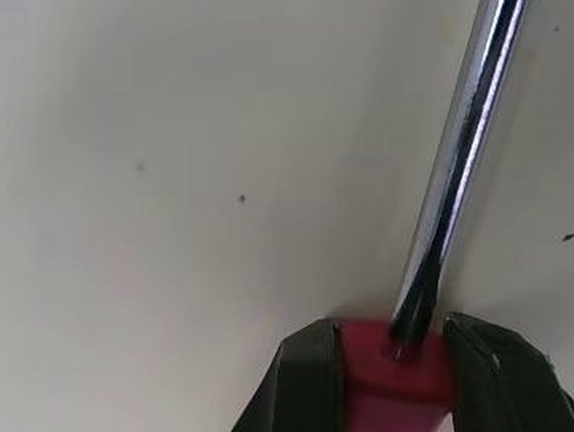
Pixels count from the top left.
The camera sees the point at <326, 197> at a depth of 9.8 centimeters.
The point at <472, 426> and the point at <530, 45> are 5.2 centimeters apart.
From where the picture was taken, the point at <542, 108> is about 8.7 centimeters away.
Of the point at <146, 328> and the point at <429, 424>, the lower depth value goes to the point at <429, 424>.
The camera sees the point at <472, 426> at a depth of 7.9 centimeters.
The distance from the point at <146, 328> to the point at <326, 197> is 4.2 centimeters.
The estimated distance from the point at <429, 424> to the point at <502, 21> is 5.5 centimeters.
